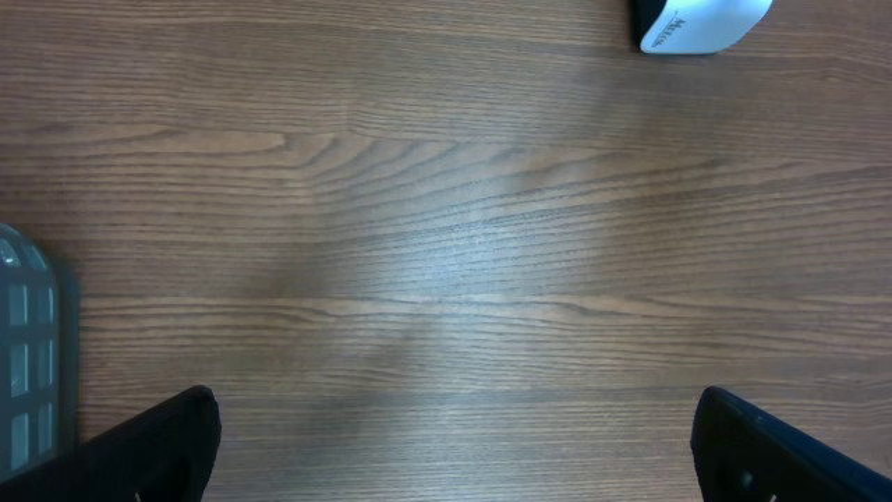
Q: What move do the gripper fingers need, in their own frame, to reach the white scanner located at (x=686, y=27)? Answer in millimeters.
A: right 188; up 76; forward 327
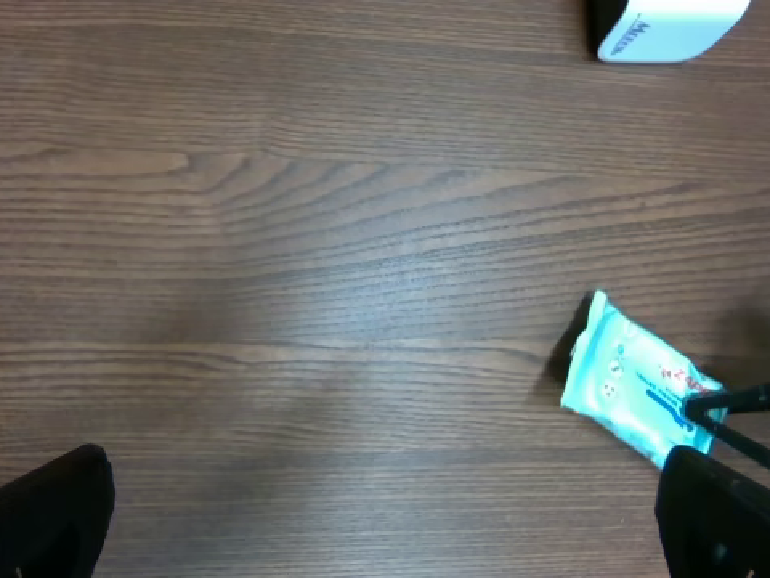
Q: What move do the gripper fingers need, in their own frame, to reach the white scanner located at (x=650, y=31)? Answer in millimeters.
A: right 187; up 76; forward 326
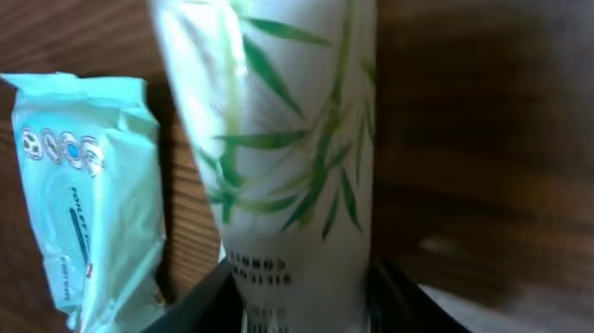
Q: What move do the gripper fingers need, in their own frame, to reach the teal pouch located at (x=84, y=120)? Answer in millimeters.
A: left 80; up 34; forward 36
